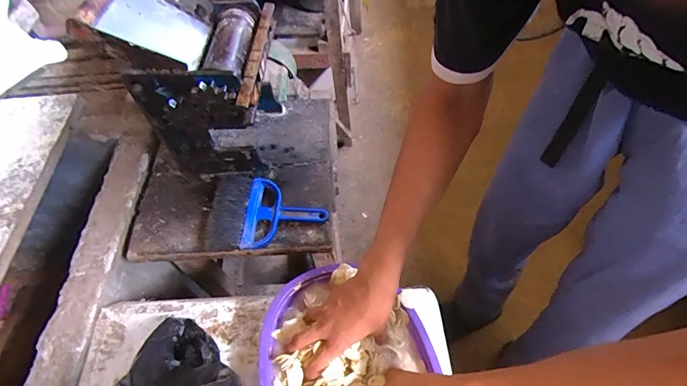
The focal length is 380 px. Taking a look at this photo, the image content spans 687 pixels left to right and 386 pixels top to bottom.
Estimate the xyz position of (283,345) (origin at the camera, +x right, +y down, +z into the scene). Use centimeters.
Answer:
(-8.1, 20.3, 50.1)

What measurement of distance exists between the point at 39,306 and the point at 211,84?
4.239ft

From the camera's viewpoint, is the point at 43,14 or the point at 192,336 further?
the point at 43,14

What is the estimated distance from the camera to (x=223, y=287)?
102.4cm

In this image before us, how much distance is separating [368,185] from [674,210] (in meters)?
1.04

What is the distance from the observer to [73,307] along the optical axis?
615mm

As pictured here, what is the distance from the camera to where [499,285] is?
893 millimetres

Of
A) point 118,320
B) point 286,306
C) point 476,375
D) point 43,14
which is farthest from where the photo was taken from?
point 43,14

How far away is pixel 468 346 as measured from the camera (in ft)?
3.66

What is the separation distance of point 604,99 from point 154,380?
2.055 feet

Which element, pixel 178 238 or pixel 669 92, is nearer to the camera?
pixel 669 92

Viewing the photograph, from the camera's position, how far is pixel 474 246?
2.670ft

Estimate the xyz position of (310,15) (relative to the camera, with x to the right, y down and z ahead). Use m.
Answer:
(-0.100, -0.541, 1.147)

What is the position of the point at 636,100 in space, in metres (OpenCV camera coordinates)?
(0.338, -0.106, 0.433)

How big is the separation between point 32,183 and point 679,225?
41.48 inches

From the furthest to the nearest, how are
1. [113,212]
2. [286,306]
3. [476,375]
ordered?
[113,212]
[286,306]
[476,375]

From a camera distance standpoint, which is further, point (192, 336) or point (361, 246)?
point (361, 246)

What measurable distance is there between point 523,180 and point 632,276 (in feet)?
0.66

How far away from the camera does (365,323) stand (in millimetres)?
447

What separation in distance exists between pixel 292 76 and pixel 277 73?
0.07m

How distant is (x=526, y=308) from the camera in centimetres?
112.6

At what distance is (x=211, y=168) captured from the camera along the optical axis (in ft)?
2.33

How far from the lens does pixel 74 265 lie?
65.8cm
